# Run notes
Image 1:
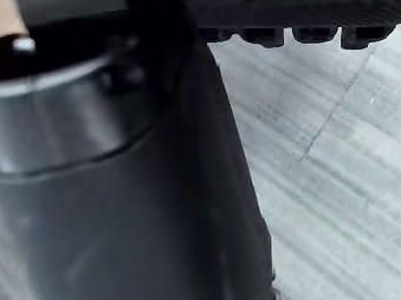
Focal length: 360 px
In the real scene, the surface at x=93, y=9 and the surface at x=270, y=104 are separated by 21.9 in, point to point.
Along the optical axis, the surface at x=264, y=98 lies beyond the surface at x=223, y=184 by 20.9 in.
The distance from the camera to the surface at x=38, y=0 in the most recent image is 2.0 in.
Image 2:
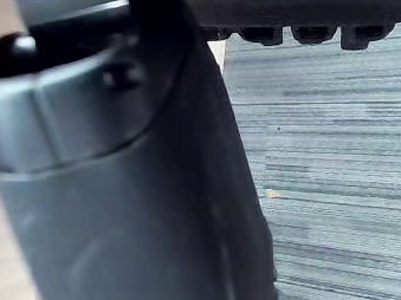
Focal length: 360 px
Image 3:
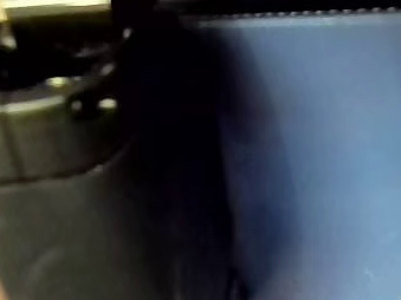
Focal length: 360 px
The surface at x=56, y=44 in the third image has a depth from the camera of 2.3 in.
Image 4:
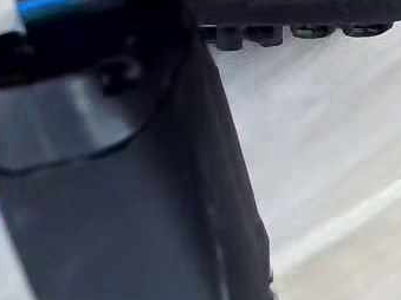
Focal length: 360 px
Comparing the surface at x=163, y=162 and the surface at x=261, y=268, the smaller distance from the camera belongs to the surface at x=163, y=162.
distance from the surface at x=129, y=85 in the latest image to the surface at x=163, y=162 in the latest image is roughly 0.5 in
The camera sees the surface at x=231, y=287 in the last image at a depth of 2.7 in.
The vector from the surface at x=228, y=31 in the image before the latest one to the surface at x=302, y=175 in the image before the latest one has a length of 1.4 in.
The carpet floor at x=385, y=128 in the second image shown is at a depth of 21.3 in.
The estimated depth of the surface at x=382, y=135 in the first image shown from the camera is 19.8 in.
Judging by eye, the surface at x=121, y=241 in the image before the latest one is 2.5 in from the camera.
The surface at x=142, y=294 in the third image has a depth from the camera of 2.6 in.
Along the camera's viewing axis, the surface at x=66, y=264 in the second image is 2.4 in out.
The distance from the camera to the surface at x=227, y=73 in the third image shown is 2.8 in.
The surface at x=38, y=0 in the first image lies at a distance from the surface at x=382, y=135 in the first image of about 21.3 in.
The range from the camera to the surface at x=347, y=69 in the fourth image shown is 5.2 in.
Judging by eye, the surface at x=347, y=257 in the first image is 19.9 in from the camera.
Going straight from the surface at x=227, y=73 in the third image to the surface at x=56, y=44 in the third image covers 1.2 in.
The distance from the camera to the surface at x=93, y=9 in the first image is 1.9 in.
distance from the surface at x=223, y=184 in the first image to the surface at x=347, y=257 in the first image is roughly 20.1 in
